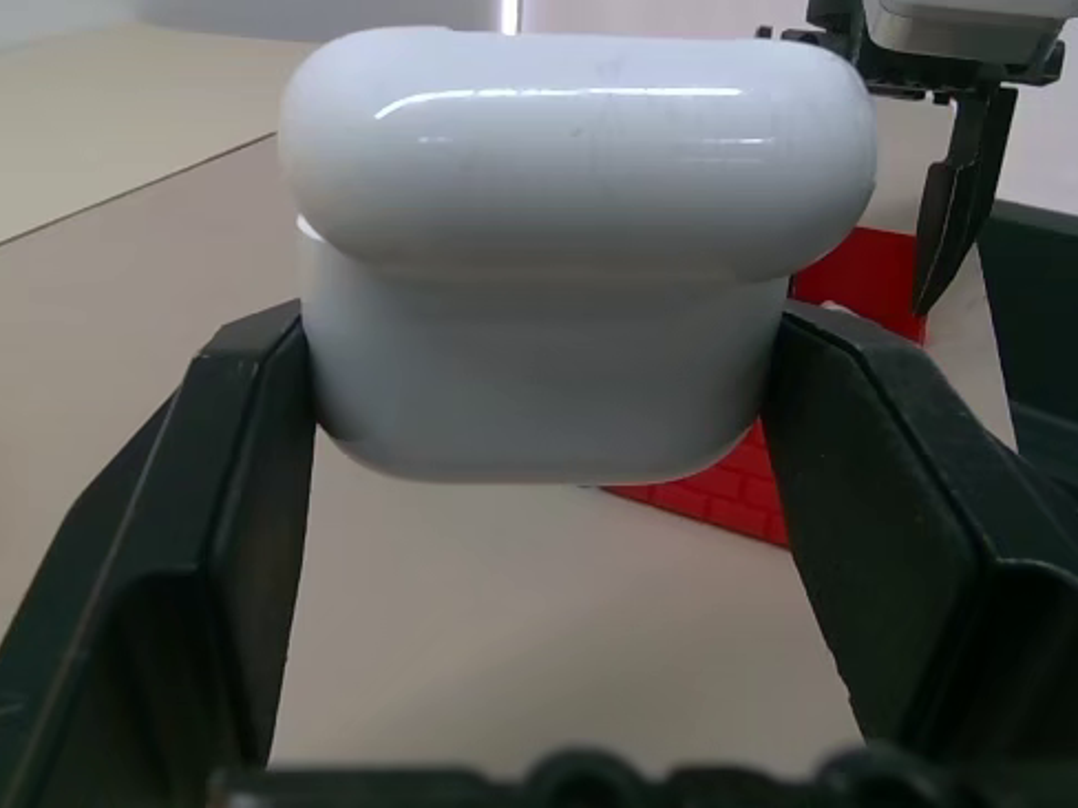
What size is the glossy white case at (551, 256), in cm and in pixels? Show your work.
Actual size ≈ 4.6 cm
Endpoints: (303, 252), (811, 261)
Apparent size = √((811 − 303)² + (261 − 252)²) = 508 px
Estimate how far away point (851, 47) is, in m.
0.249
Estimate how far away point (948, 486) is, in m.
0.063
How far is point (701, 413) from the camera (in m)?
0.088
